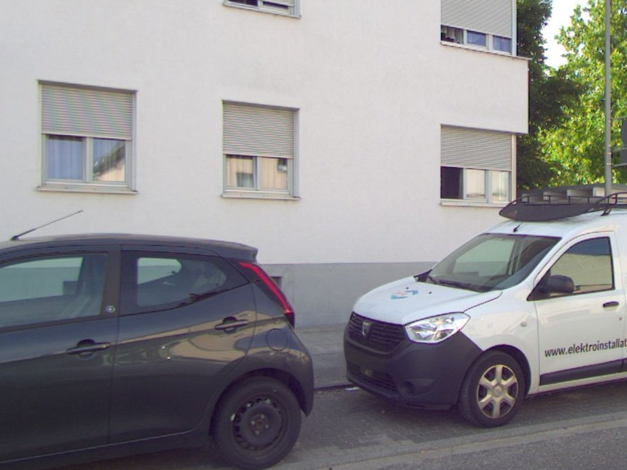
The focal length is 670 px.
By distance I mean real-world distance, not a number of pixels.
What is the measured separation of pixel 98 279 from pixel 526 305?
10.7ft

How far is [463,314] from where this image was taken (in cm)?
518

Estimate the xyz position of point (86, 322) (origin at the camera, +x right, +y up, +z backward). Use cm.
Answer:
(-126, -47, -400)

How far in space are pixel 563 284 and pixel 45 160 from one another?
717 centimetres

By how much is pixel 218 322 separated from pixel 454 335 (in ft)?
6.18

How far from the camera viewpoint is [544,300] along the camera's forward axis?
5488mm

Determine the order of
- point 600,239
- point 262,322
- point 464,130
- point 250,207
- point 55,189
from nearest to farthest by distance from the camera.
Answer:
point 262,322 < point 600,239 < point 55,189 < point 250,207 < point 464,130

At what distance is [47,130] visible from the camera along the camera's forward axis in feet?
31.6

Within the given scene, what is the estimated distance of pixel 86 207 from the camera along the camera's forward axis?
31.0ft

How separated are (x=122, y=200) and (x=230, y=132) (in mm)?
1841

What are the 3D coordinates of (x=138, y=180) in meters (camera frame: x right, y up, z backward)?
(-2.37, 0.73, -9.69)

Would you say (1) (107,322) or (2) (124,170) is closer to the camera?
(1) (107,322)

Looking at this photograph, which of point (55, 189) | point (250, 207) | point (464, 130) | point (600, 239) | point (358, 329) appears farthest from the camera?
point (464, 130)

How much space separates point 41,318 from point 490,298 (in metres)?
3.21

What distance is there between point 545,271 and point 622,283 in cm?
102

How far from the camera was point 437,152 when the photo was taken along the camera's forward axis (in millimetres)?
11731

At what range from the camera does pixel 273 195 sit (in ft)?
34.3

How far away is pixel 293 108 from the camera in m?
10.5

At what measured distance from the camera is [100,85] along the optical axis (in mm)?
9626

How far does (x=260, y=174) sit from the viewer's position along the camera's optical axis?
10.7m

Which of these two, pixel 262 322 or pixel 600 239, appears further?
pixel 600 239

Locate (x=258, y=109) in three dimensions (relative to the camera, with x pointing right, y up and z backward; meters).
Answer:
(-0.82, 1.84, -10.45)

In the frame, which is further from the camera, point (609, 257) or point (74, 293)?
point (609, 257)
